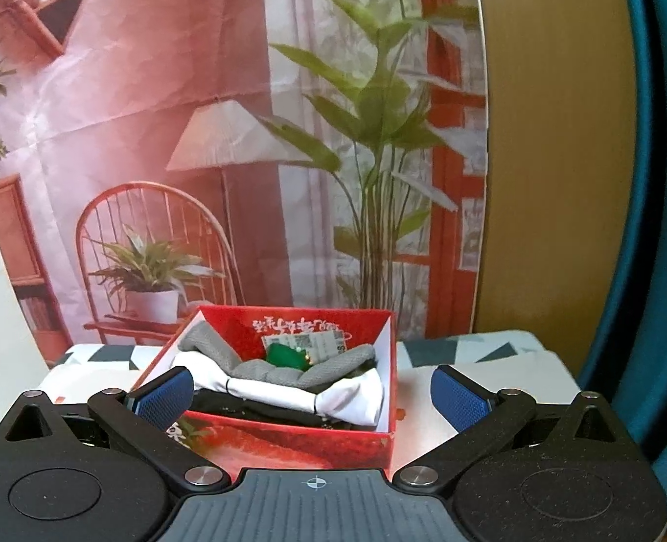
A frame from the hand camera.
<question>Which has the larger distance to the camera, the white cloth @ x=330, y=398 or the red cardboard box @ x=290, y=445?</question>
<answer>The white cloth.</answer>
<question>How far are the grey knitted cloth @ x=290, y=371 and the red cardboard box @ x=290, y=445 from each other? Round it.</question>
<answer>~14 cm.</answer>
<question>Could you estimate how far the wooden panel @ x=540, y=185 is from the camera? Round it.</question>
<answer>~57 cm.</answer>
